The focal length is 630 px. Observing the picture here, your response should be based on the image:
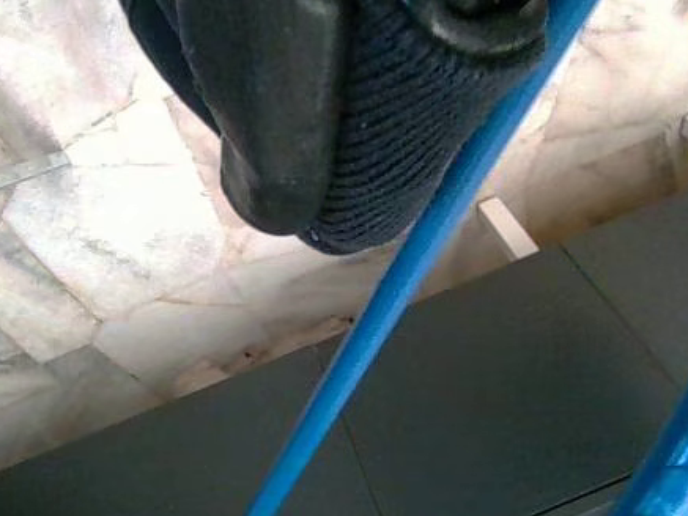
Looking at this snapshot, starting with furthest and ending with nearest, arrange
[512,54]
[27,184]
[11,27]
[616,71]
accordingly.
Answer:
[616,71] > [27,184] > [11,27] > [512,54]

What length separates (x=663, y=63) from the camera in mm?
1052

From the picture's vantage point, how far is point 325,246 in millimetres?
91

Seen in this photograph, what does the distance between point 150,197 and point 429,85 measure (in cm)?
88.4

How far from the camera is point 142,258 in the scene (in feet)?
3.166

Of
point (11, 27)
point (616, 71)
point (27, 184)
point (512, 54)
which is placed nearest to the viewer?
point (512, 54)

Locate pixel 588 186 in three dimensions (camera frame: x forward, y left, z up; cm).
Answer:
(120.1, -45.0, 13.1)

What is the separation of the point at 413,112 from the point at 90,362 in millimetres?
1133

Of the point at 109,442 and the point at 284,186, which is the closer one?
the point at 284,186

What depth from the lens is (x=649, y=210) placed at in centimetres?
91.1

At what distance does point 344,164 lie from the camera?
69 mm

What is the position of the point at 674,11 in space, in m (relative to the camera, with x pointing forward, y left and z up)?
(0.984, -0.494, 0.368)

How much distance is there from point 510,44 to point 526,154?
107.5 centimetres

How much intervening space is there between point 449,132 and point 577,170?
1.173 m

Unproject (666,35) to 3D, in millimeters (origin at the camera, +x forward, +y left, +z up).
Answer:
(1011, -496, 342)

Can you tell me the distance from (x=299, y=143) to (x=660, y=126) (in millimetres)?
1245

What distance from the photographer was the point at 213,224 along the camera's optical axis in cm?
96.8

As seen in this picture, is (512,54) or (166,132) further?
(166,132)

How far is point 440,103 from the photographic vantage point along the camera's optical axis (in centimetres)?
6.3

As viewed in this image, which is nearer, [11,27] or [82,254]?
[11,27]

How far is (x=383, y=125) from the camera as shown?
64mm

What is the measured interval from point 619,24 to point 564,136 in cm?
19.1

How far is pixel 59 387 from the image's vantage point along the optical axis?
3.610ft
